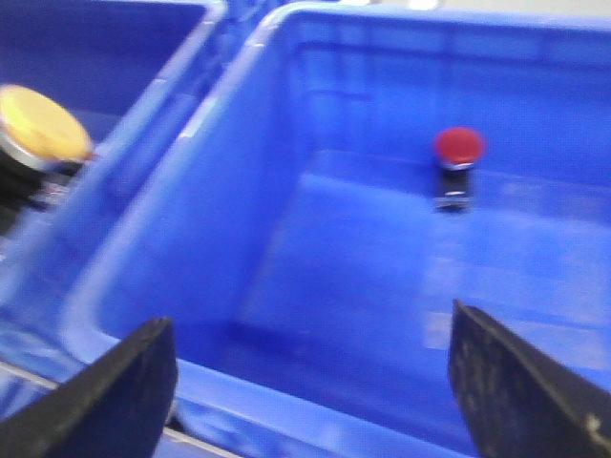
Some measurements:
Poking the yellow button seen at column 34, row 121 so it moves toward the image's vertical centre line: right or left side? Left.
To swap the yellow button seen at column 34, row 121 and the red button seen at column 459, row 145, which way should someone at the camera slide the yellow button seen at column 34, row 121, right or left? Right.
